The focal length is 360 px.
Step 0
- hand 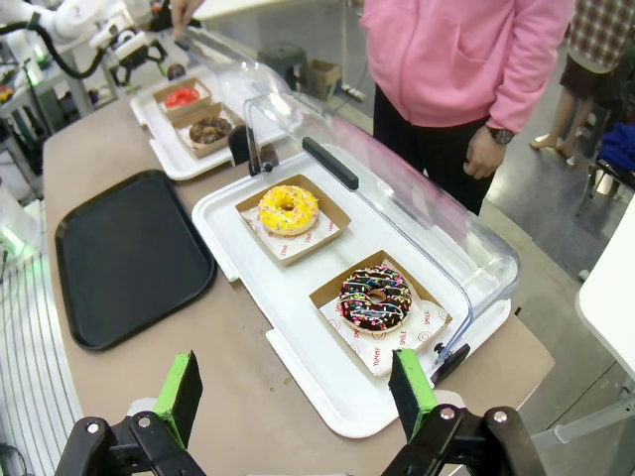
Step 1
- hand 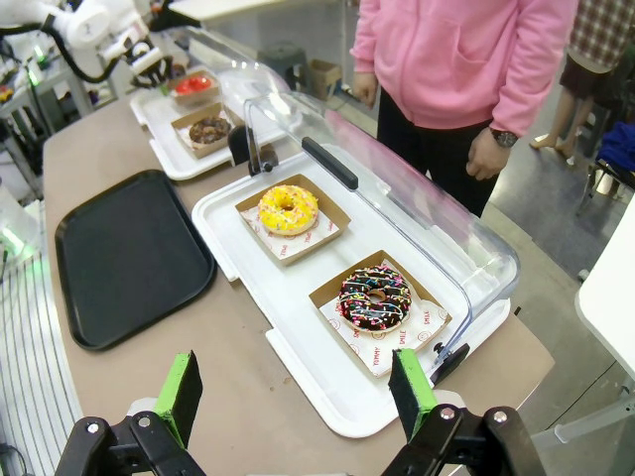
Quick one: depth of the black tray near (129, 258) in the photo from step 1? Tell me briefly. Somewhere near 54.7 cm.
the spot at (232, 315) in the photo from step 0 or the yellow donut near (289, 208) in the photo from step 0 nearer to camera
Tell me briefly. The spot at (232, 315) in the photo from step 0 is closer.
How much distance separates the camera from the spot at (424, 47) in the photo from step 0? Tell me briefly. That's 56.5 cm.
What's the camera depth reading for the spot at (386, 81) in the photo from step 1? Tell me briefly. 73.4 cm from the camera.
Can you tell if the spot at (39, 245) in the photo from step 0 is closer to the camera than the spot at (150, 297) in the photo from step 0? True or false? false
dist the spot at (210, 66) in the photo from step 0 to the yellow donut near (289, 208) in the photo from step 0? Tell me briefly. Somewhere around 30.0 cm.
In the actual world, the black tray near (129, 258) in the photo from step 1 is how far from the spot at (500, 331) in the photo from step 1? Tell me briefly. Around 58.3 cm, point to point.
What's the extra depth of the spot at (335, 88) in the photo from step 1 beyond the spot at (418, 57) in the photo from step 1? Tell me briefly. Approximately 190.1 cm.
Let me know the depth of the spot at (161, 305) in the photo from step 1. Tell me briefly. Looks like 49.0 cm.
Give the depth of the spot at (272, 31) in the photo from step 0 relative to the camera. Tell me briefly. It's roughly 240.4 cm from the lens.
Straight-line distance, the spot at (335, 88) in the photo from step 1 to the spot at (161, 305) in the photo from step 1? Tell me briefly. Around 240.5 cm.
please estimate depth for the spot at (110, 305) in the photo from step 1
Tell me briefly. Estimated at 49.3 cm.
